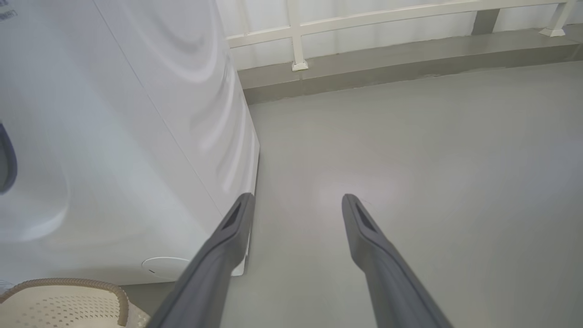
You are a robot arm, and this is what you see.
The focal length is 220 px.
How far away from the viewer does the point at (423, 234) sit?
a: 95.7 cm b: 67.1 cm c: 47.1 cm
Answer: c
Give the depth of the point at (248, 149) relative to the camera.
a: 18.6 cm b: 62.0 cm c: 33.9 cm
Answer: b
Is the point at (436, 56) farther from the camera than the point at (509, 288)?
a: No b: Yes
Answer: b
Give the depth of the point at (93, 227) relative to the camera.
a: 60.6 cm b: 30.2 cm c: 15.0 cm
Answer: b
